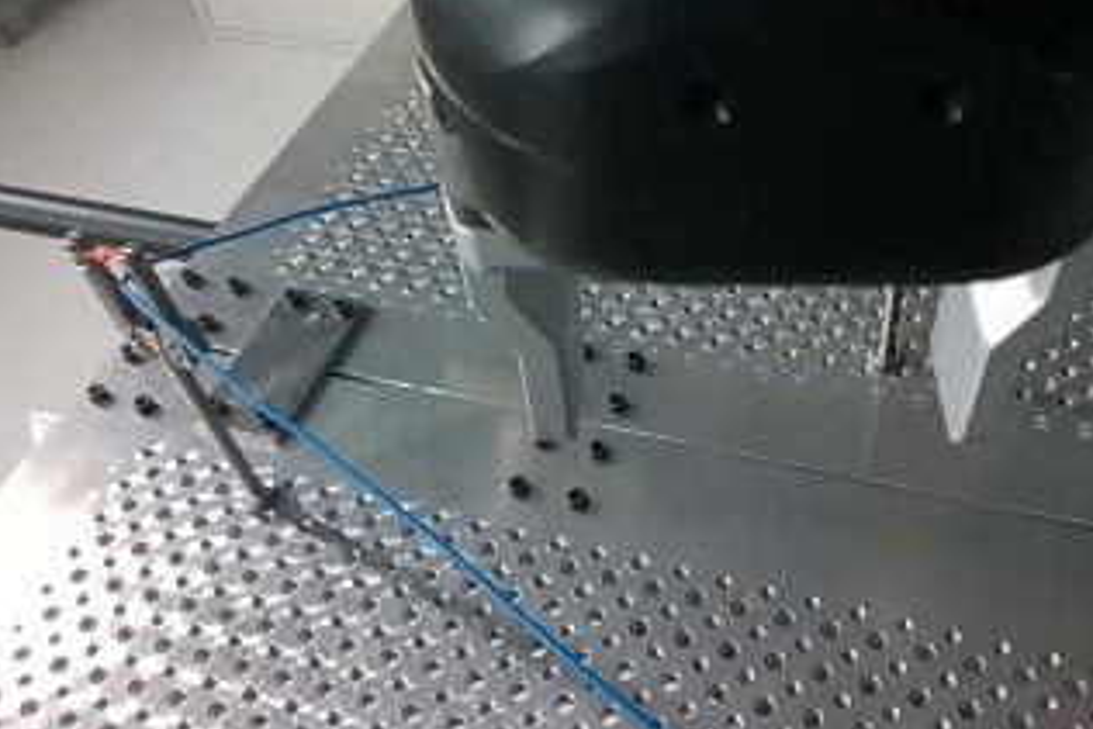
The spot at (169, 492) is 0 inches above the tabletop.
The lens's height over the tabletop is 17 inches.
